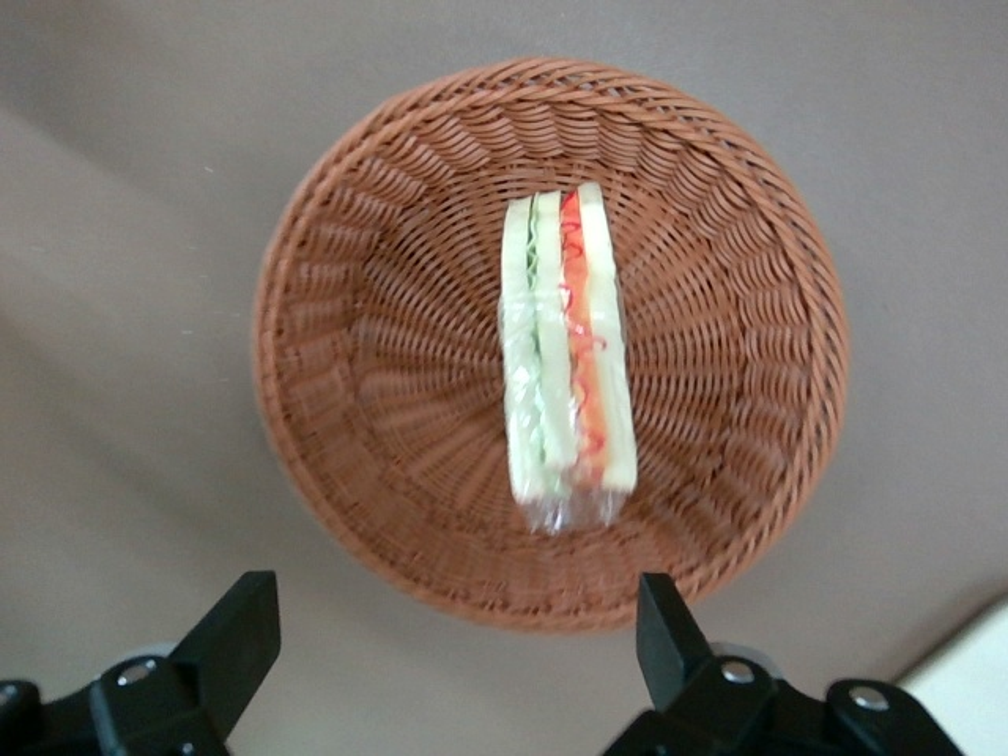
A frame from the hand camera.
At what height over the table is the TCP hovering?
20.4 cm
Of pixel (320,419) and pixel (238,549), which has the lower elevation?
Pixel (238,549)
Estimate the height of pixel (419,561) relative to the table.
4.2 cm
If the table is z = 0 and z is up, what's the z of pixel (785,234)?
6.1 cm
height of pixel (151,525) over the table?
0.0 cm
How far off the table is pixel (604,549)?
2.2 cm
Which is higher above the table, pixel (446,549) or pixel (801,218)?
Pixel (801,218)
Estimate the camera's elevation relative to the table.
34.2 cm
